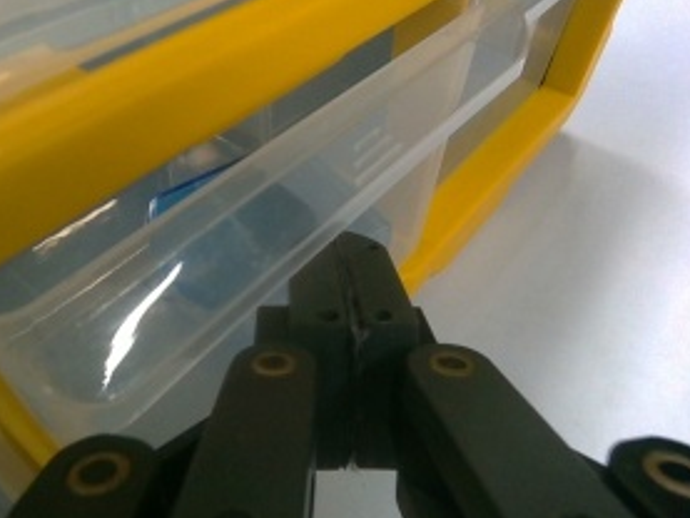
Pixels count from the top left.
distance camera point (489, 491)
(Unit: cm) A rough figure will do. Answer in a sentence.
The distance between the lens and point (489, 491) is 5 centimetres.
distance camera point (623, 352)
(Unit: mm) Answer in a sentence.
Point (623, 352) lies at roughly 189 millimetres from the camera.
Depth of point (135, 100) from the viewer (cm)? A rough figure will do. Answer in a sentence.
The estimated depth of point (135, 100) from the camera is 6 centimetres.
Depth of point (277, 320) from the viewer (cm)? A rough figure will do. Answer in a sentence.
The depth of point (277, 320) is 9 centimetres.
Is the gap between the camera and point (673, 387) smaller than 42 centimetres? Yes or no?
Yes.
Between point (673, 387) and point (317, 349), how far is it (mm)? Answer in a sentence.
The straight-line distance between point (317, 349) and point (673, 387) is 149 millimetres.
